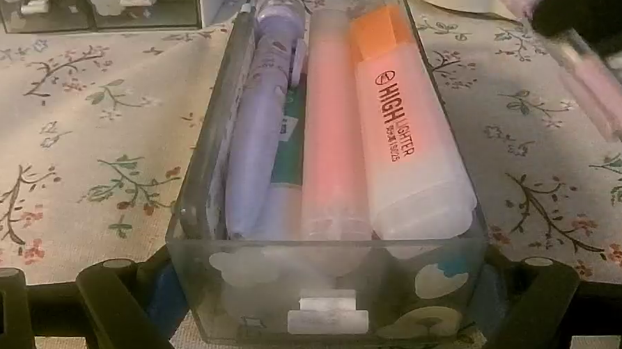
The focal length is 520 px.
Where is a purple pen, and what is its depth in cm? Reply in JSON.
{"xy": [280, 19], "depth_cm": 19.1}
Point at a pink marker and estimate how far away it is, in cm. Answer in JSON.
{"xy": [593, 85], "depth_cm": 14.8}
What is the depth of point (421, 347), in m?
0.128
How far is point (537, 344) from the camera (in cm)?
6.8
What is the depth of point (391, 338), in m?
0.125
